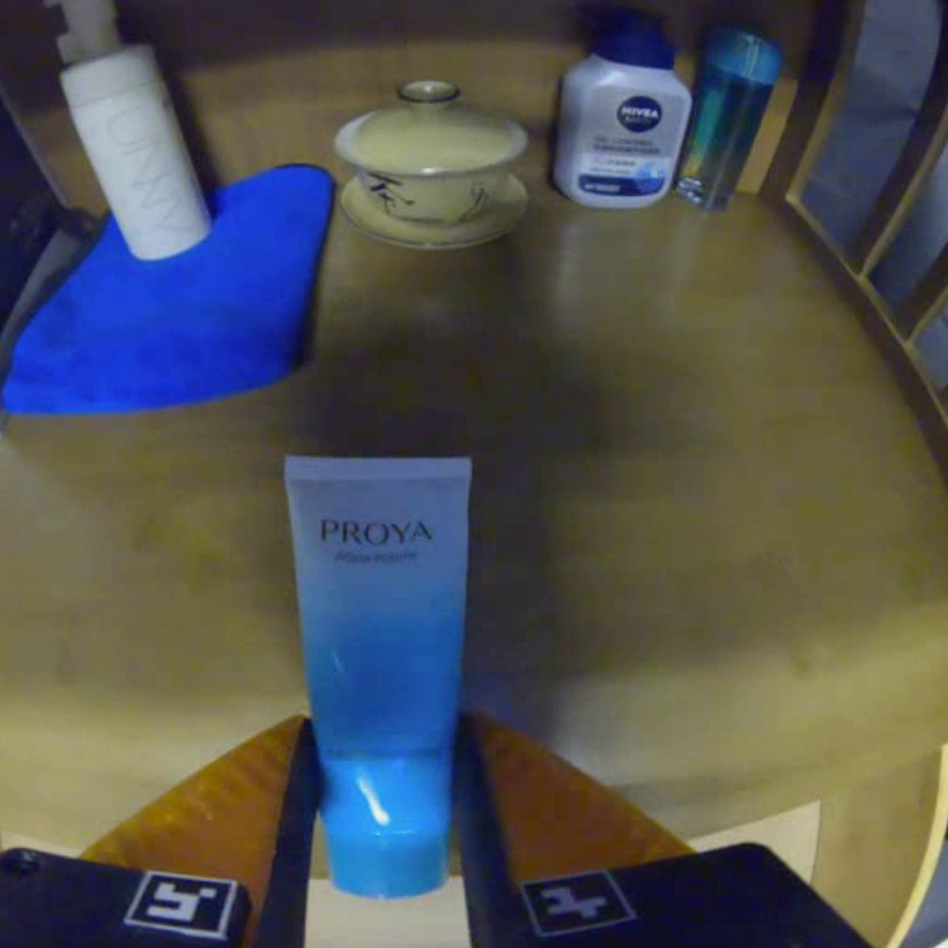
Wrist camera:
[request] If a point cloud filter discards everything nearer than a cutoff distance, which of the blue tube at 378,647 or the lidded cup at 428,165 could survive while the other is cut?
[reply] the lidded cup
[request] A puck slides from the blue cloth at 182,315 horizontally toward the left border of the image. Will it go over the image's central vertical line?
[reply] no
[request] Suppose we store range-from-camera for the lidded cup at 428,165 and the blue tube at 378,647. Which gets the minimum of the two ranges, the blue tube at 378,647 or the lidded cup at 428,165?
[reply] the blue tube
